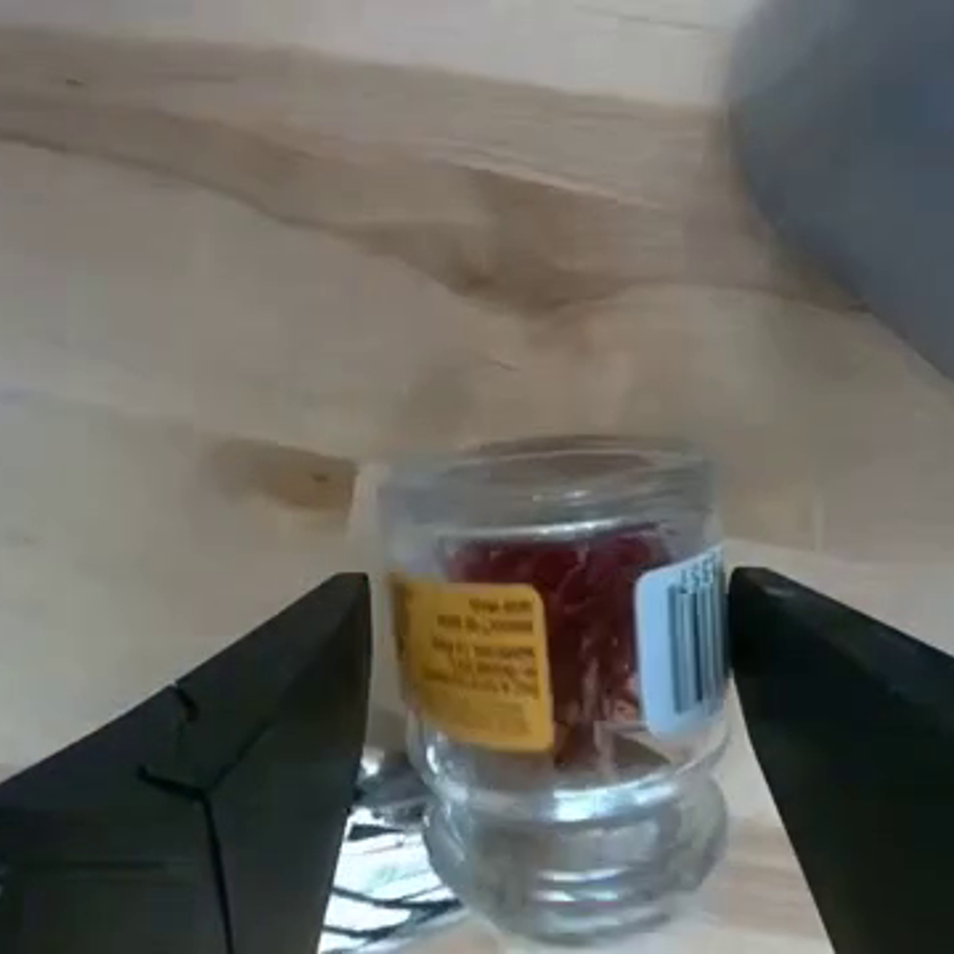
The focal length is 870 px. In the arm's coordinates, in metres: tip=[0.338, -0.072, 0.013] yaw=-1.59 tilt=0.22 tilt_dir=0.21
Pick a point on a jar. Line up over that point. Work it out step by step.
Jar: pixel (552, 533)
Spot straight below the gripper: (569, 617)
Offset right in the picture ≈ -0.002 m
Offset up in the picture ≈ 0.015 m
Picture right, in the arm's axes = (cos(yaw), sin(yaw)) = (cos(-1.59), sin(-1.59)) = (-0.019, -1.000)
Picture up, in the arm's axes = (-sin(yaw), cos(yaw)) = (1.000, -0.019)
Move = offset right × picture right + offset up × picture up = -0.002 × (-0.019, -1.000) + 0.015 × (1.000, -0.019) = (0.015, 0.002) m
New position = tip + move = (0.338, -0.072) + (0.015, 0.002) = (0.353, -0.070) m
Length of the move = √(0.015² + 0.002²) = 0.015 m
Lined up before moving (within 0.02 m)? 0.015 < 0.02, so yes
